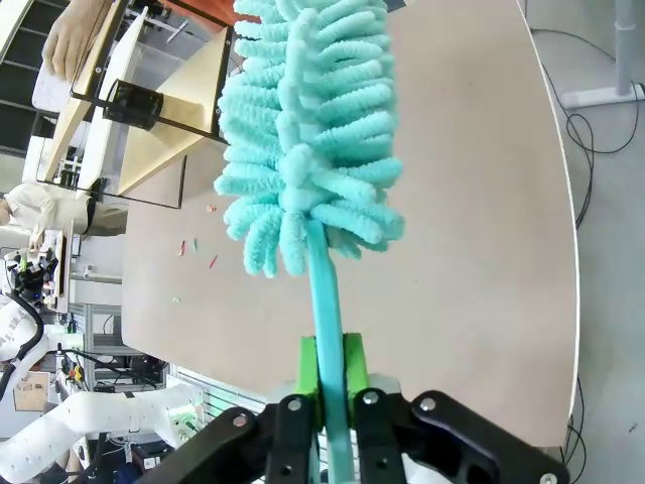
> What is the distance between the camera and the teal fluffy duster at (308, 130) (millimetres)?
About 124 millimetres from the camera.
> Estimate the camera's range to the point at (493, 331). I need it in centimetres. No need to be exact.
35 centimetres or so.
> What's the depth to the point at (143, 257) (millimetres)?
Somewhere near 949 millimetres.
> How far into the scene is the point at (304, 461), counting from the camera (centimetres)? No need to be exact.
8 centimetres.
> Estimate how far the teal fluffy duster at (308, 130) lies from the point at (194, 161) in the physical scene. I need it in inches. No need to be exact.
Estimated: 30 inches.
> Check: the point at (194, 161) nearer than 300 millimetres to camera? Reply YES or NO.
NO
